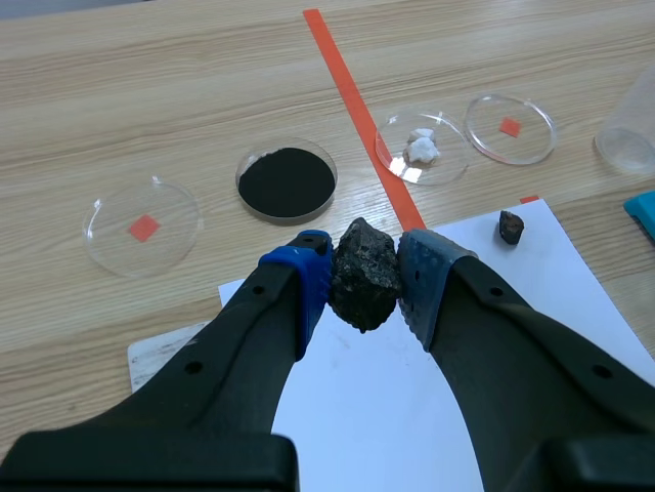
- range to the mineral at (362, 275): 5.4 inches.
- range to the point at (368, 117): 15.7 inches.
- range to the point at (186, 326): 11.5 inches.
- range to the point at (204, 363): 3.1 inches.
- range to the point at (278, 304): 4.0 inches.
